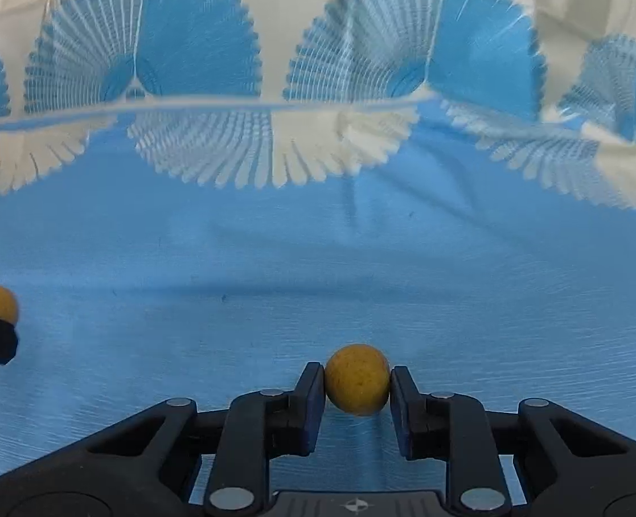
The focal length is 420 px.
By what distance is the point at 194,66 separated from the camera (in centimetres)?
38.0

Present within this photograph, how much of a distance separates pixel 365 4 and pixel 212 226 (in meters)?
0.268

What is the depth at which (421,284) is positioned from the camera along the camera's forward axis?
21.7 cm

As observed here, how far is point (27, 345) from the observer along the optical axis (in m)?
0.184

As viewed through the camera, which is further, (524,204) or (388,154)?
(388,154)

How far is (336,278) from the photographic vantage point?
0.722 ft

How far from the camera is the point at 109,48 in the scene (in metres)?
0.359

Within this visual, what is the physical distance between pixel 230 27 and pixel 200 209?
214 mm

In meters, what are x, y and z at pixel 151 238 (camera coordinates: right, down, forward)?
(-0.101, -0.013, 0.246)

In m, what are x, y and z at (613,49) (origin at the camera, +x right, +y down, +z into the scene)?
(0.337, -0.253, 0.366)

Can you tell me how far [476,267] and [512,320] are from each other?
1.57 inches

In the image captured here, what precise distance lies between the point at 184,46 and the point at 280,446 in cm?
39.4

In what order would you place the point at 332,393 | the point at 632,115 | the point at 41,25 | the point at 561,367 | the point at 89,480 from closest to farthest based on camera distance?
the point at 89,480 < the point at 332,393 < the point at 561,367 < the point at 41,25 < the point at 632,115

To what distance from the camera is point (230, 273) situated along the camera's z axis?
22.3 centimetres

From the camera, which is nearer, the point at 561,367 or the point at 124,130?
the point at 561,367

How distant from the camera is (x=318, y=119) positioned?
358 mm

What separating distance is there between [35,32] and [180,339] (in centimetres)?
39.6

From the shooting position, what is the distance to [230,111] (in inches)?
14.87

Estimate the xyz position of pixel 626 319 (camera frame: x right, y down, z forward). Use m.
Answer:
(0.172, 0.033, 0.192)

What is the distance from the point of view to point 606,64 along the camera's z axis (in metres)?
0.369

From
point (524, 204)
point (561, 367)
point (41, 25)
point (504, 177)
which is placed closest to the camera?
point (561, 367)

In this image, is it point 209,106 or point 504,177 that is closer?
point 504,177

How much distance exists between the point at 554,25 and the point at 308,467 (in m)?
0.443
